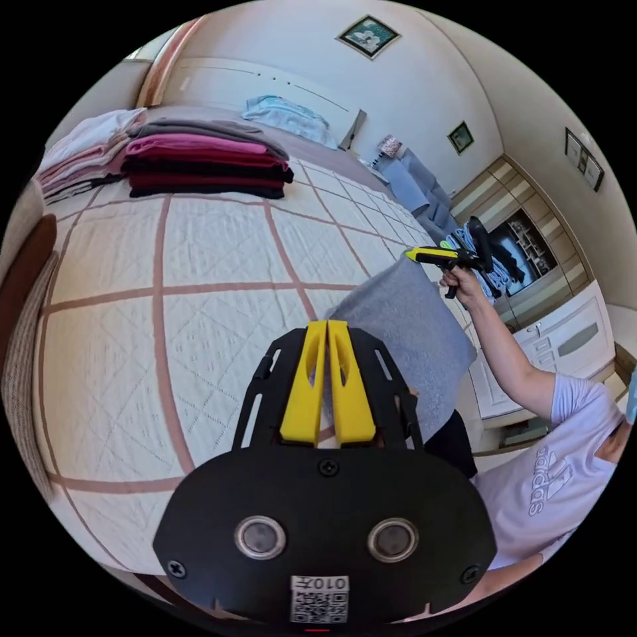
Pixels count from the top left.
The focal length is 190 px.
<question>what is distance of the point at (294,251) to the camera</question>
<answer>29.1 centimeters</answer>
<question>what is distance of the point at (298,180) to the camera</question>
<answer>44.5 centimeters</answer>
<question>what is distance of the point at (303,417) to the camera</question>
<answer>6.7 centimeters</answer>
